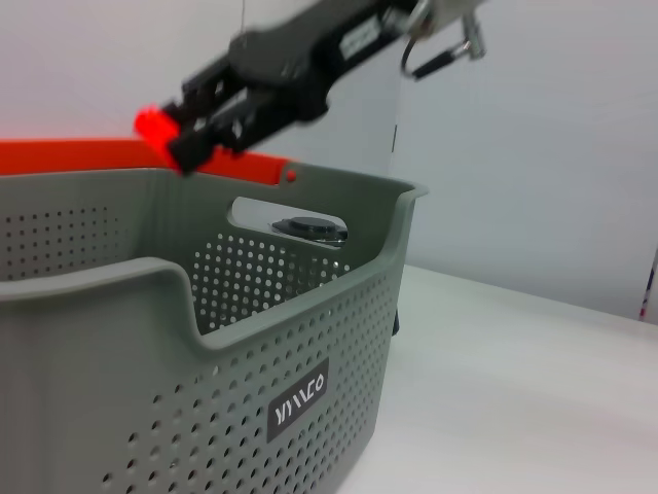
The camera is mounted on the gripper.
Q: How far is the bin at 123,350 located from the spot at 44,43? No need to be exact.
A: 322 millimetres.
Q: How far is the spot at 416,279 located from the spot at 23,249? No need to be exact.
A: 572 millimetres.
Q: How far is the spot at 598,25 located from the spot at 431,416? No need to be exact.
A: 612 millimetres.
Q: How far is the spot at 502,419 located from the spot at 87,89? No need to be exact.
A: 418 millimetres.
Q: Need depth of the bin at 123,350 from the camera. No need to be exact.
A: 197 millimetres.
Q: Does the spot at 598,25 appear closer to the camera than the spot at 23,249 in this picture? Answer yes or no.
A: No.
